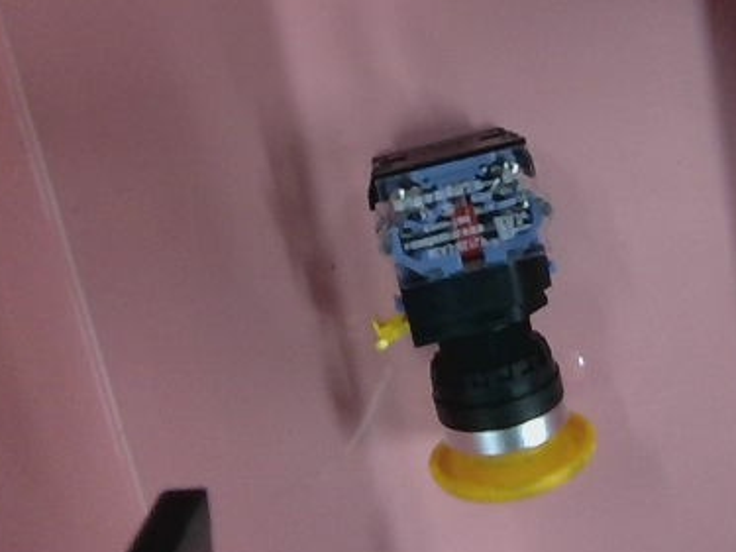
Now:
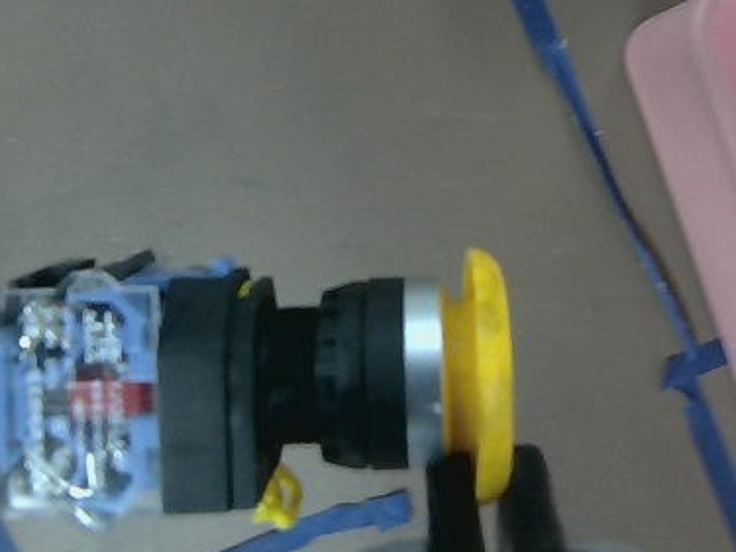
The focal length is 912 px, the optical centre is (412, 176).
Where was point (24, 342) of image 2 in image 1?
moved
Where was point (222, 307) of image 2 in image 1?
moved
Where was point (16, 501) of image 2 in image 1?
moved
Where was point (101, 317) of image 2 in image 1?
moved
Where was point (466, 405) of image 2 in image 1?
moved
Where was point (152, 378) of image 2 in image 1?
moved
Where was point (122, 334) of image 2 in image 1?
moved
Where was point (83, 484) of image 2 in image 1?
moved
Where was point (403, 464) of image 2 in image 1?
moved
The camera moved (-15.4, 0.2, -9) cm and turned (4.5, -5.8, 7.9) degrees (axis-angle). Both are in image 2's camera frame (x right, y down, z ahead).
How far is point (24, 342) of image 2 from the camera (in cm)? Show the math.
Same point in image 1: it moved, so can't triangulate
Depth ≈ 14.0 cm
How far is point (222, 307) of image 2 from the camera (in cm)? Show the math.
Same point in image 1: it moved, so can't triangulate
Depth ≈ 13.7 cm
